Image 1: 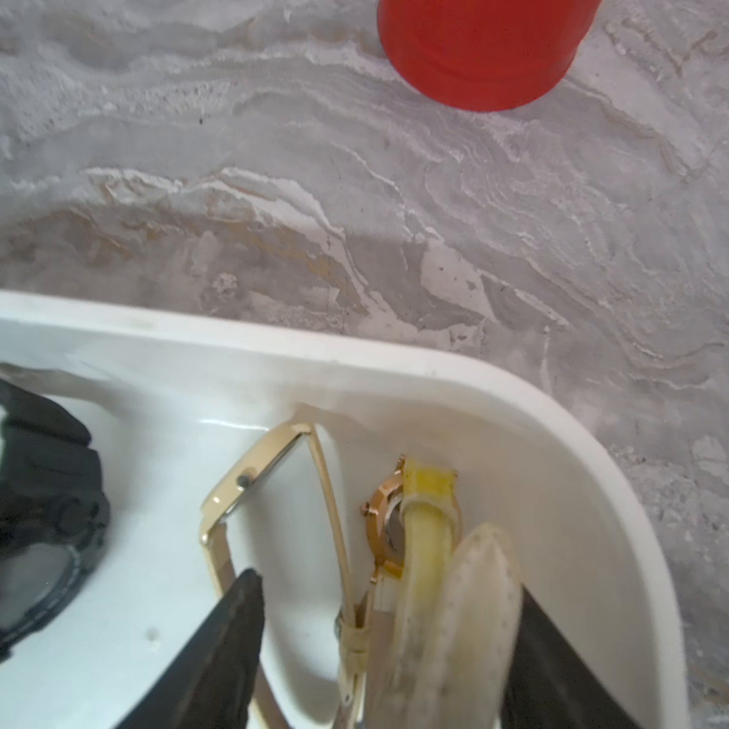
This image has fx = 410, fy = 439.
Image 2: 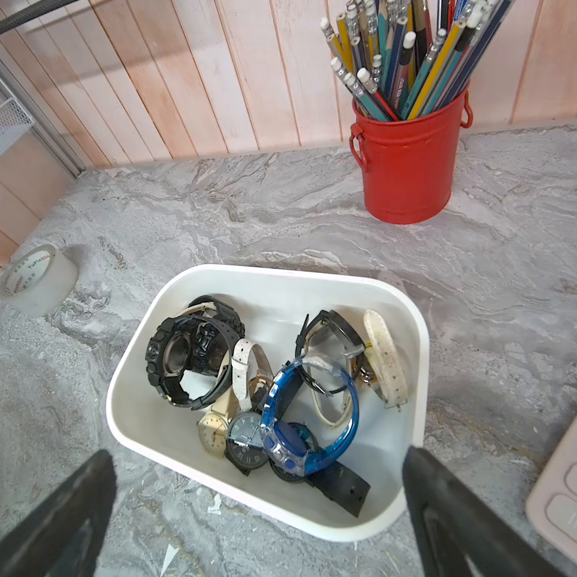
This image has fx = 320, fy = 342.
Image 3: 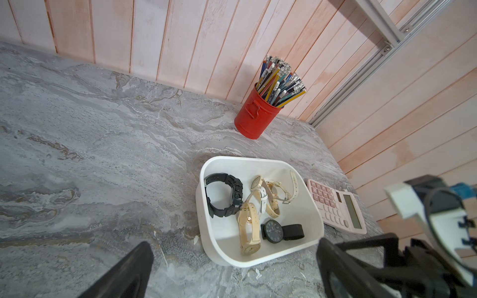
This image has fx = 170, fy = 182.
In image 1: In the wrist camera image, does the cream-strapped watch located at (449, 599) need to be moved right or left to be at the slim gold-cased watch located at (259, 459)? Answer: Left
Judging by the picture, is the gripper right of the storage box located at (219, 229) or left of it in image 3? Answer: Right
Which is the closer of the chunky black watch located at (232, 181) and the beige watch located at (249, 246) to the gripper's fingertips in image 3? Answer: The beige watch
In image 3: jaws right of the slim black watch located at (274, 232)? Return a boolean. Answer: False
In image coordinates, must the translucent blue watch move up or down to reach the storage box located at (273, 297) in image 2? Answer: Up
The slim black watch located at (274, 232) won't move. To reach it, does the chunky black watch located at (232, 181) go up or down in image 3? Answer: Down
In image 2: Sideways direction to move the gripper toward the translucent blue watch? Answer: Right
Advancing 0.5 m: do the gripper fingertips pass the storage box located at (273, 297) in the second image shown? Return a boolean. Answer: True
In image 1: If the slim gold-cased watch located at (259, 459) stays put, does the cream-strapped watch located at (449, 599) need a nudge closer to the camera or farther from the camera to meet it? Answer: Farther
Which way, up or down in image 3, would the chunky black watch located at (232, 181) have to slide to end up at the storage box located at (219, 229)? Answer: Down
